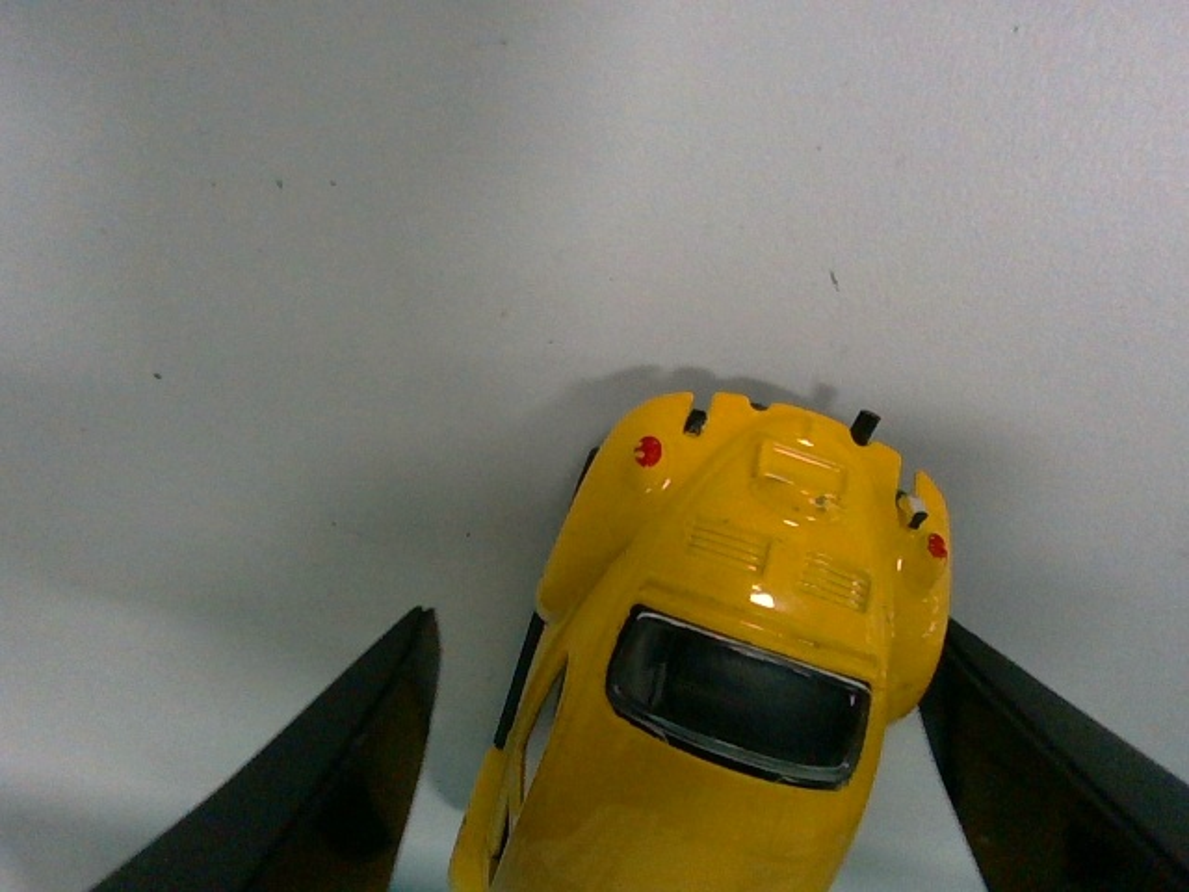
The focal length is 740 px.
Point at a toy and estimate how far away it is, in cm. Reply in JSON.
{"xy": [740, 617], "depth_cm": 7.1}
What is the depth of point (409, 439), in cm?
10.4
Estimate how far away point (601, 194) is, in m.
0.09
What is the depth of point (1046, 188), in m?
0.08
